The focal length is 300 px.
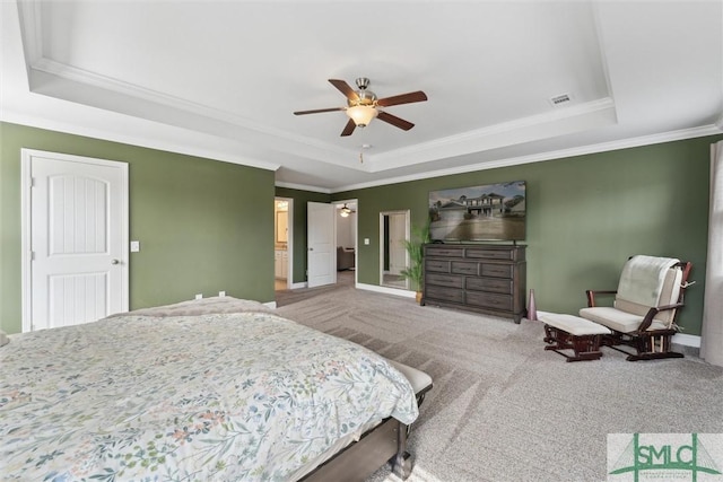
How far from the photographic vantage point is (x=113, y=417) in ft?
3.19

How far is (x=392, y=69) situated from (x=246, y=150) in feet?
8.02

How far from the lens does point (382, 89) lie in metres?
2.94

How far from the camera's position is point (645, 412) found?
7.16 ft

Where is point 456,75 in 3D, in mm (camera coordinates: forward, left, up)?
(2703, -851, 1480)

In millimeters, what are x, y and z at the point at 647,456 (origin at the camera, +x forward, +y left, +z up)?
(1789, -1689, -1273)

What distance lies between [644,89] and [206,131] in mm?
4214

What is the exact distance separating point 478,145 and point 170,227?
436cm

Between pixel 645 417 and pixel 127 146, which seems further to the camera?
pixel 127 146

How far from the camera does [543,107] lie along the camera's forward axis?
3.39 metres

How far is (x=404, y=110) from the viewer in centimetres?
346

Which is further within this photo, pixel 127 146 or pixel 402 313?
pixel 402 313

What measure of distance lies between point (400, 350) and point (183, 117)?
348cm

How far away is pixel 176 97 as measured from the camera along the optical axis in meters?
3.13

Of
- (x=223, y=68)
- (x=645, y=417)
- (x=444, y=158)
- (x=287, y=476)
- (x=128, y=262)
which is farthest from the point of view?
(x=444, y=158)

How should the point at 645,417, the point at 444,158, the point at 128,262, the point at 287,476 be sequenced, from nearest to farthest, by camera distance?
the point at 287,476 < the point at 645,417 < the point at 128,262 < the point at 444,158

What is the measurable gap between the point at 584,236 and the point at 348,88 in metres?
3.84

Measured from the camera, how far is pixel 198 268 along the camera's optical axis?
170 inches

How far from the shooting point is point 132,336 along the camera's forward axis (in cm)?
170

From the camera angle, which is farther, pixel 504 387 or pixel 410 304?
pixel 410 304

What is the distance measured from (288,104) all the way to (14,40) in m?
1.96

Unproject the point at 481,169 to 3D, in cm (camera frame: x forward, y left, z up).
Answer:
(514, -204, 121)

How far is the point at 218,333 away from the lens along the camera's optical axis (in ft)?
5.72
